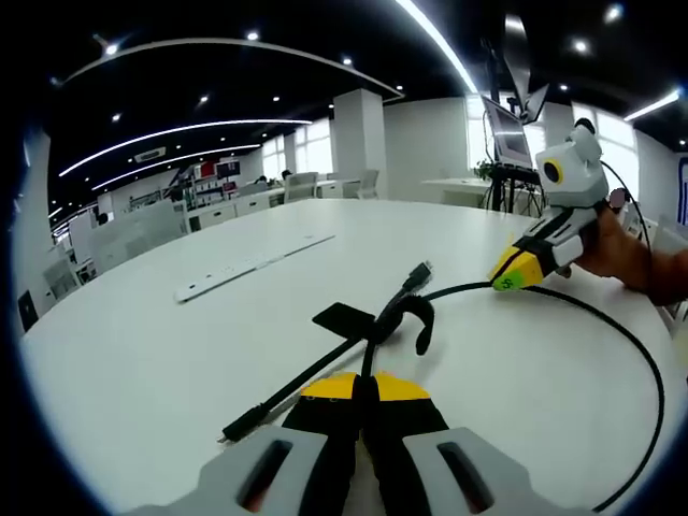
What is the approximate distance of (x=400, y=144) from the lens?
494.0 cm

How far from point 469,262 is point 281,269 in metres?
0.256

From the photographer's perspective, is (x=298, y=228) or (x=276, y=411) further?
(x=298, y=228)

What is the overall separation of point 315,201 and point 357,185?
2662 millimetres

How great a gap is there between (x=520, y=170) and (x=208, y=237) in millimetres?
951

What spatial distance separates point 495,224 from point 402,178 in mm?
5243

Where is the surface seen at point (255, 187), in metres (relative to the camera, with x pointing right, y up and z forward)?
(-1.994, 1.478, 3.866)

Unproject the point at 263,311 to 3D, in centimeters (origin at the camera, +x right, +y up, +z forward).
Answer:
(-9.5, -4.7, 21.0)

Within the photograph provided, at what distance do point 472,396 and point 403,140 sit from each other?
575.0 centimetres

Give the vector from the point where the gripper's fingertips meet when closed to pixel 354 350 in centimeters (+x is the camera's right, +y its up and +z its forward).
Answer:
(-0.1, -1.2, 3.1)

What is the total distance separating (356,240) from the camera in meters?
0.393

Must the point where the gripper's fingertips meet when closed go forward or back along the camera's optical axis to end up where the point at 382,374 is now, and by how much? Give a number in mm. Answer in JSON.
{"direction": "back", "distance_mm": 18}

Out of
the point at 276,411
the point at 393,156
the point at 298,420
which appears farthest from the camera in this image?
the point at 393,156

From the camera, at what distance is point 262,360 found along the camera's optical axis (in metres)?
0.148

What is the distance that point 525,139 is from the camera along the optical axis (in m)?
0.659

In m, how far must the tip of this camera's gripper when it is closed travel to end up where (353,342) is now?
0.029

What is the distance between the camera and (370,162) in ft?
13.315

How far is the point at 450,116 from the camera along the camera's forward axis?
389.5 centimetres

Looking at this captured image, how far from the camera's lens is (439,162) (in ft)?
14.792

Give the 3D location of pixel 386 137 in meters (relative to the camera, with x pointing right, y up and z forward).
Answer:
(0.703, 3.236, 5.092)

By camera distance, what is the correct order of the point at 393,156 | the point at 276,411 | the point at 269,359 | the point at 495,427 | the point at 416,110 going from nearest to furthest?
the point at 495,427 < the point at 276,411 < the point at 269,359 < the point at 416,110 < the point at 393,156

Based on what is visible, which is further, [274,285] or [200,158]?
[200,158]

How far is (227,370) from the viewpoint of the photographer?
13.6 cm

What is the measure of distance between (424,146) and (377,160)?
4.409ft

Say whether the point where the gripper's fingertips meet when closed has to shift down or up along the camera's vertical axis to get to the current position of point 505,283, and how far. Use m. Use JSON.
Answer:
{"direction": "up", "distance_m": 0.033}

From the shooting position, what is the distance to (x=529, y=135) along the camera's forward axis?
2.968 m

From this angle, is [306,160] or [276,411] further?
[306,160]
